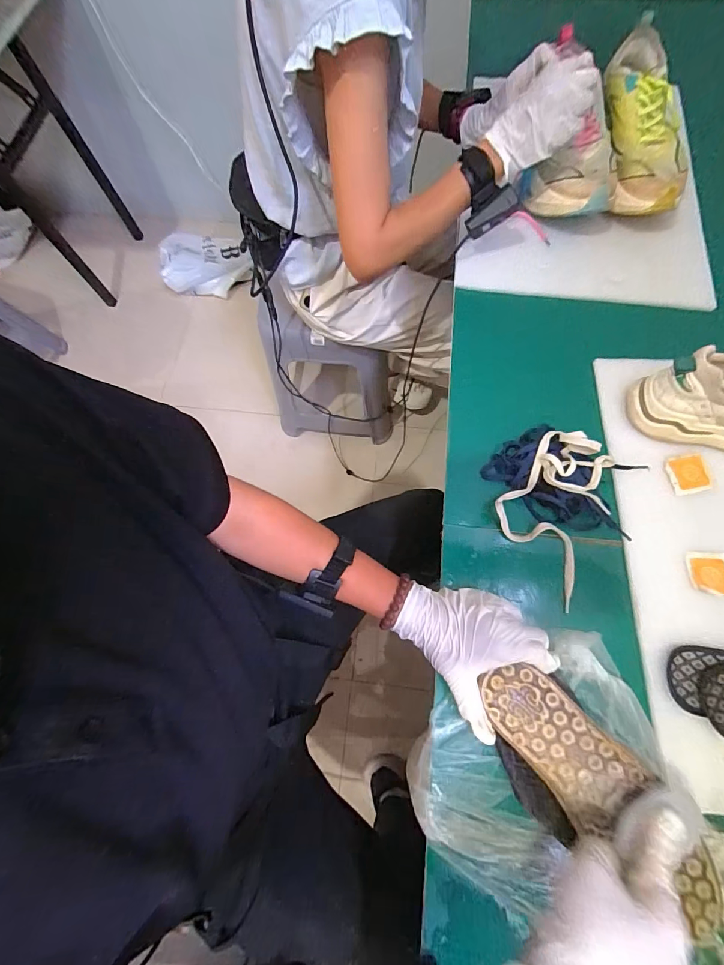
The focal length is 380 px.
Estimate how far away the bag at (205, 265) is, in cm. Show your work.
Opposite edges: (159, 260), (252, 272)
True span ≈ 37.3 cm
Span in the image = √((252 − 159)² + (272 − 260)²) = 94 px
Distance from the camera = focal length × true span ÷ span in the image = 380 × 37.3 ÷ 94 = 150.8 cm
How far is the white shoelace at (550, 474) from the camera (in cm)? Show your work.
Opposite edges: (550, 430), (568, 612)
True span ≈ 21.2 cm
Span in the image = √((568 − 550)² + (612 − 430)²) = 183 px
Distance from the camera = focal length × true span ÷ span in the image = 380 × 21.2 ÷ 183 = 44.0 cm
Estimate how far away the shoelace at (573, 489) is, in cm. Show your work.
Opposite edges: (481, 474), (646, 467)
True span ≈ 20.1 cm
Span in the image = √((646 − 481)² + (474 − 467)²) = 165 px
Distance from the camera = focal length × true span ÷ span in the image = 380 × 20.1 ÷ 165 = 46.3 cm
